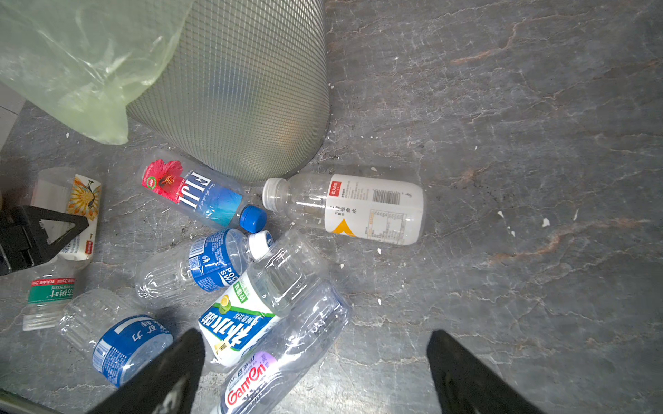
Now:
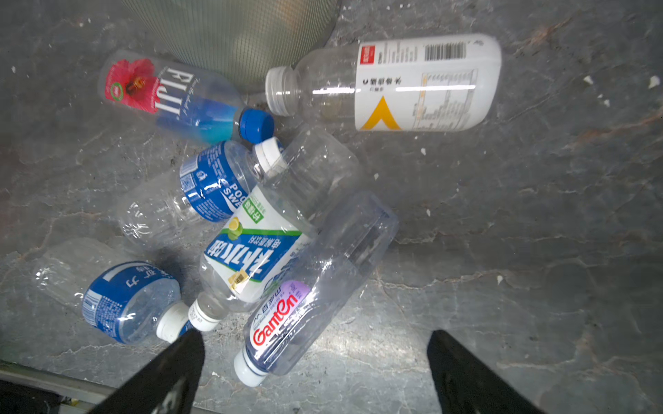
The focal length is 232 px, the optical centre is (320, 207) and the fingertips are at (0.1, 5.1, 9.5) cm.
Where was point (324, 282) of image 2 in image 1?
[288, 356]
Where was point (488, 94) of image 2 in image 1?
[414, 230]
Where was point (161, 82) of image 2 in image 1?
[186, 182]
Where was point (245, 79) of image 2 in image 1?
[249, 179]
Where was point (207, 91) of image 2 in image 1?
[219, 193]
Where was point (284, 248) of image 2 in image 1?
[260, 326]
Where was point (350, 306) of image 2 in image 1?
[311, 374]
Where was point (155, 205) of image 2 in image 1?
[166, 276]
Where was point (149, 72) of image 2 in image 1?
[178, 173]
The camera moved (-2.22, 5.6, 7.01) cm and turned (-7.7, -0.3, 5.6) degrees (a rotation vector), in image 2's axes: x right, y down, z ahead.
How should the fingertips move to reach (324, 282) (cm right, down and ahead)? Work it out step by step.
Same point in image 1: (288, 356)
Lens distortion: small, but non-square pixels can throw off triangulation
Depth: about 18.5 cm
Right of the camera: about 0.3 cm
Down from the camera: about 5.6 cm
Offset = (right, down, depth) - fingertips = (0.3, 5.6, 18.5) - (0.1, 5.1, 9.5) = (0.2, 0.5, 9.0) cm
Would the fingertips close on that exact spot? no
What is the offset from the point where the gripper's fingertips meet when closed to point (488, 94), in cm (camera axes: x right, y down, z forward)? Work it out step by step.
Same point in image 1: (414, 230)
Lens distortion: small, but non-square pixels can throw off triangulation
Depth: about 16.4 cm
Right of the camera: about 11.9 cm
Down from the camera: about -7.4 cm
Offset = (right, down, depth) - fingertips = (11.9, -7.4, 16.4) - (0.1, 5.1, 9.5) = (11.8, -12.5, 6.9) cm
Would the fingertips close on that exact spot? no
